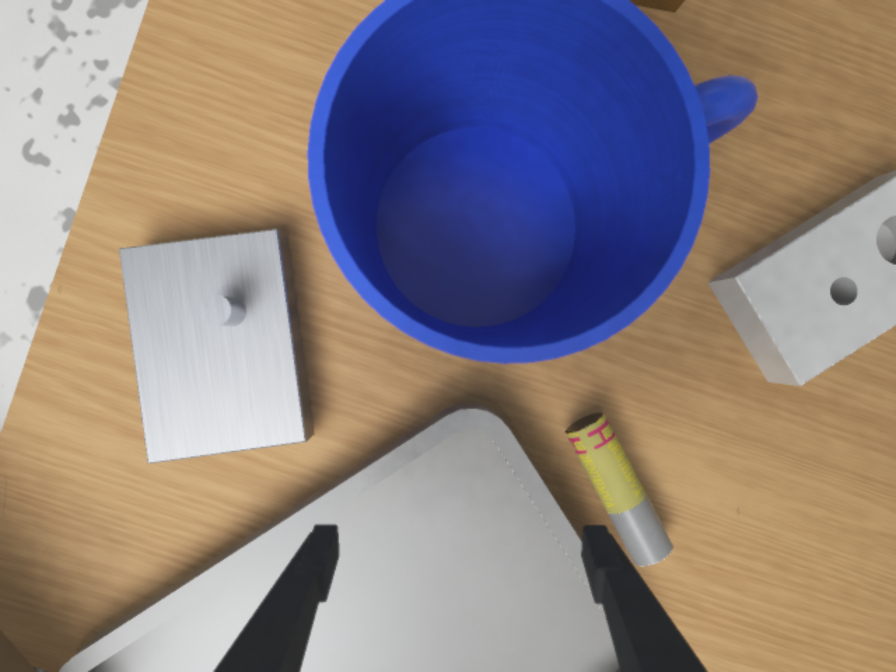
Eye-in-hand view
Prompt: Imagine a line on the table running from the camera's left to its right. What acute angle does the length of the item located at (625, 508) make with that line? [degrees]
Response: about 62°

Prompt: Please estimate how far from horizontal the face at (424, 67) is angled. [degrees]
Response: about 87°

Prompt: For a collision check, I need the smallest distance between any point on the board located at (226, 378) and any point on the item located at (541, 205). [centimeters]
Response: about 2.5 cm

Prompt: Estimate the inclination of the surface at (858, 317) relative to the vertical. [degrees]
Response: about 90°

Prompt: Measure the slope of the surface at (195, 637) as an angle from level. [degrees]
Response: about 0°

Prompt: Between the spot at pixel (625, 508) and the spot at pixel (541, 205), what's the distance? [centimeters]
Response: about 10.3 cm

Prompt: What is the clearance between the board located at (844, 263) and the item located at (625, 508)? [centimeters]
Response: about 5.6 cm

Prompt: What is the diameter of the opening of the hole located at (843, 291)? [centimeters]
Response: about 0.9 cm

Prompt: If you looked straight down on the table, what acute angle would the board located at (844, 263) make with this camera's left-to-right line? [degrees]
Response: about 32°

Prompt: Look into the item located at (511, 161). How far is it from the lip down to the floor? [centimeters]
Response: about 8.0 cm

